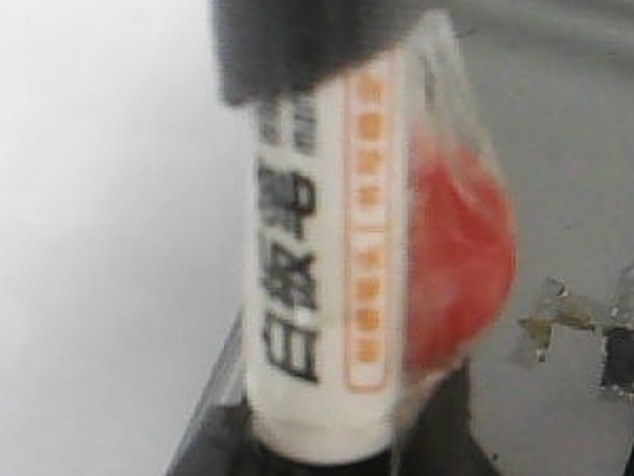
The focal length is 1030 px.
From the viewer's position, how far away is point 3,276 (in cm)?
33.0

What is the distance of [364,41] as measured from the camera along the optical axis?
9.1cm

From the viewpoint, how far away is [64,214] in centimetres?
34.2

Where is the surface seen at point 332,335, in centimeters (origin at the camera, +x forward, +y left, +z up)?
(9.9, -0.2, -0.9)

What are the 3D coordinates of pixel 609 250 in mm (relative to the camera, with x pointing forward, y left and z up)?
(1138, -323, -14)

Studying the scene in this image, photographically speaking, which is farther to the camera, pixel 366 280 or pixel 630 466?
pixel 630 466

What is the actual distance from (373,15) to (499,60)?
1.185m

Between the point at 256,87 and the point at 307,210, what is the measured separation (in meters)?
0.012

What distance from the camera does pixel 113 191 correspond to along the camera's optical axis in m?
0.353

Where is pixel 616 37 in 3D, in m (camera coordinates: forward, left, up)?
(1.226, -0.354, 0.238)

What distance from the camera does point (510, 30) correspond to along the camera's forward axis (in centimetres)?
125.2

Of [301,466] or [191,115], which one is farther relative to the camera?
[191,115]

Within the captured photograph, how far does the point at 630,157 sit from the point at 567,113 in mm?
89

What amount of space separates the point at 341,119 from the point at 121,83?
0.269m

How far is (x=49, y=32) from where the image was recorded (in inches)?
13.03

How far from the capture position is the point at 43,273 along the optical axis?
339mm

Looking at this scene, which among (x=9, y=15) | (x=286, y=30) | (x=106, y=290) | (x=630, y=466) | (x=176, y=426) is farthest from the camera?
(x=630, y=466)

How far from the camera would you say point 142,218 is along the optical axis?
36.2cm

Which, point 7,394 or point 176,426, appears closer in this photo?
point 7,394

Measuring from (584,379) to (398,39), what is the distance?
105.4cm

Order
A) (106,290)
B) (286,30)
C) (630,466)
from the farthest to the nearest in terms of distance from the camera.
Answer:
(630,466)
(106,290)
(286,30)

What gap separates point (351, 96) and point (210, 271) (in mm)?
297

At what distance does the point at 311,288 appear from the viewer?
98 millimetres
